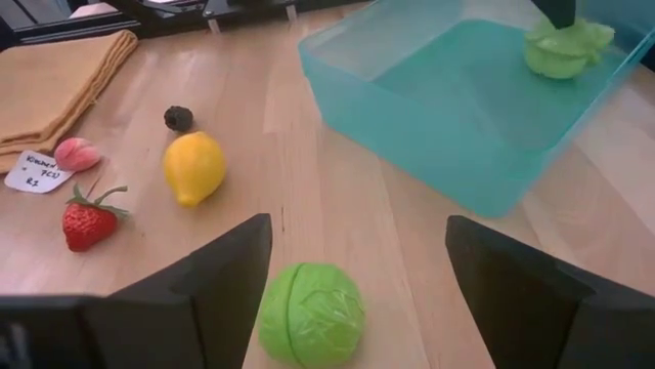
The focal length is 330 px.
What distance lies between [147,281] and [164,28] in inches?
19.61

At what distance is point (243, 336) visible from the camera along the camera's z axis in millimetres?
85

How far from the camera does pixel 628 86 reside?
0.28 meters

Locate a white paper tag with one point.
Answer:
[31, 170]

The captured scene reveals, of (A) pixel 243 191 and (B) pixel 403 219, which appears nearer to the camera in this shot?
(B) pixel 403 219

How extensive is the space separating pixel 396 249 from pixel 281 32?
340 mm

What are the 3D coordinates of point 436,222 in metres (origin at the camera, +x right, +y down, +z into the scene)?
(0.071, 0.027, 0.216)

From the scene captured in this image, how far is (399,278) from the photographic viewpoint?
195mm

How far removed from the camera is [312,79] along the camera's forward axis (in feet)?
0.86

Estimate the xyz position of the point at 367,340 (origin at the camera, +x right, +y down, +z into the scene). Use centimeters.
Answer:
(2.1, 8.4, 17.4)

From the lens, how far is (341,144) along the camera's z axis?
0.909 ft

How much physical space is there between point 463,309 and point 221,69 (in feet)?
1.14

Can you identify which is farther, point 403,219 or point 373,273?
point 403,219

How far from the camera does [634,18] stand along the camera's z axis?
0.933 feet

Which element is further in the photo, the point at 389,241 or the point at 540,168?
the point at 389,241

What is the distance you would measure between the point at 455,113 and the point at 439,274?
0.15 metres

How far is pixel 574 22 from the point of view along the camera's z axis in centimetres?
26.9

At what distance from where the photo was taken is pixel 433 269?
7.71 inches
